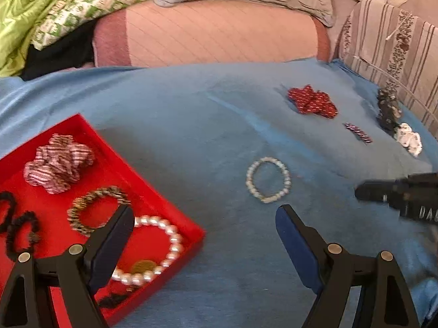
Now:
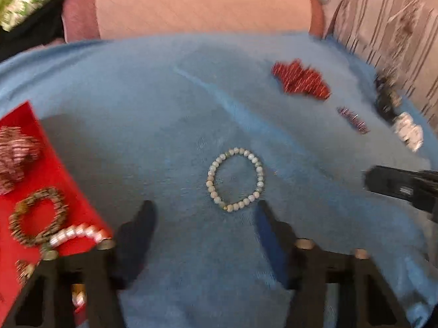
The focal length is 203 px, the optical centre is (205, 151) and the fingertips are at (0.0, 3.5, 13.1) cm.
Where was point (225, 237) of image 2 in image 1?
[265, 222]
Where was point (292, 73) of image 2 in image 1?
[305, 96]
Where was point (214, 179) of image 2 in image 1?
[253, 180]
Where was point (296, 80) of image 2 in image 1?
[309, 102]
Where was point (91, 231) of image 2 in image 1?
[155, 221]
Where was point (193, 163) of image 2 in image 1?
[233, 168]
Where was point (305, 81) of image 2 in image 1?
[316, 102]
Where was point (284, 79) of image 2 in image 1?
[299, 102]
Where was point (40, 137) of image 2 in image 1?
[96, 145]
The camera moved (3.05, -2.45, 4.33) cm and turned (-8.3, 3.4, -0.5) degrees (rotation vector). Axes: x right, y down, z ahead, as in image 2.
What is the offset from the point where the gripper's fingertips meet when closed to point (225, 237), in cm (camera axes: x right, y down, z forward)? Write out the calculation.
Match in image 1: (265, 222)
Lens distortion: small
Without the rotation = (265, 222) rotated by (8.3, -3.4, 0.5) degrees = (250, 190)
Disparity in y = 190 - 237 = -47 px
Pixels from centre = 190 - 151 = 39 px
Depth = (focal length · move down - pixels from centre · move ahead) / disparity = (203 · (-2.45) - 39 · 4.33) / (-47) = (-497.35 - 168.87) / (-47) = -666.22 / (-47) = 14.2 cm
Right of the camera ≈ 1.5 cm
Down from the camera ≈ 6.4 cm
Offset = (right, down, depth) - fingertips = (1.5, 6.4, 14.2) - (0.0, 3.5, 13.1) = (1.5, 2.9, 1.1) cm
Would closing now pinch that exact spot? no
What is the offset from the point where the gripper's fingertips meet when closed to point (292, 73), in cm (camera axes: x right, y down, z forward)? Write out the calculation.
Match in image 1: (305, 96)
Lens distortion: too large to triangulate
Estimated depth ≈ 27.6 cm
Right of the camera ≈ 13.4 cm
Down from the camera ≈ -12.1 cm
Offset = (right, down, depth) - fingertips = (13.4, -12.1, 27.6) - (0.0, 3.5, 13.1) = (13.4, -15.6, 14.5) cm
Would closing now pinch that exact spot? no
